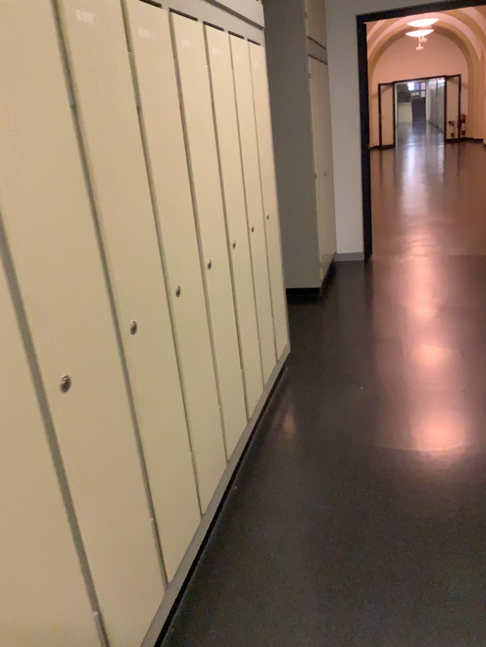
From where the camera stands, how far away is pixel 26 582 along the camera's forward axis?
102cm

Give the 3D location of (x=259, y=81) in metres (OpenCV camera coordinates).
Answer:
(0.08, -1.19, 2.70)

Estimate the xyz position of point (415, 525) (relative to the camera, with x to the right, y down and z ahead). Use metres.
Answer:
(0.62, 0.72, 2.00)

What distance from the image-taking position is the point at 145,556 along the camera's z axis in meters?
1.49

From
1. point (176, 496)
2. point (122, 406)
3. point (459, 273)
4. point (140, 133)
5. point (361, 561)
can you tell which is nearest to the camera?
point (122, 406)

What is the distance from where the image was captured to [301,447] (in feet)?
8.39

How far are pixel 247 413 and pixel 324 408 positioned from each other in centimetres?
54

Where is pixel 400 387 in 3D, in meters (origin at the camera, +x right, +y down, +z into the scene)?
(0.84, 0.34, 2.99)

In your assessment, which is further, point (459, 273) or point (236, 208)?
point (459, 273)

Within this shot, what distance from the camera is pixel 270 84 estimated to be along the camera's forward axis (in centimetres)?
396

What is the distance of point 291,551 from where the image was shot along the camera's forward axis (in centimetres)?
195

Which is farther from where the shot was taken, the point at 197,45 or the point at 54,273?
the point at 197,45

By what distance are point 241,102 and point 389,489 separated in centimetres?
174

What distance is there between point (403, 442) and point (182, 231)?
1.44 m

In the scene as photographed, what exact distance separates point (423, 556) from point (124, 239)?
1416 mm

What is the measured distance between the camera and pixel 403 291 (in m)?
4.52

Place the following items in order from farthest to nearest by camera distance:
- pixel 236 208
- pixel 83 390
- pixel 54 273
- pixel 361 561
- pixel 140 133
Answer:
1. pixel 236 208
2. pixel 361 561
3. pixel 140 133
4. pixel 83 390
5. pixel 54 273

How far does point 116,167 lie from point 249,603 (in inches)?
53.6

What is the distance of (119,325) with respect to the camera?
1363 mm

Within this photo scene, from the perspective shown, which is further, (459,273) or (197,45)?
(459,273)

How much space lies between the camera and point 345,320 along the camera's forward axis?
403cm

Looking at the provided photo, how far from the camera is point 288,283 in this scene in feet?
15.4

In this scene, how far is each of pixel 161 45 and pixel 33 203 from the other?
81cm
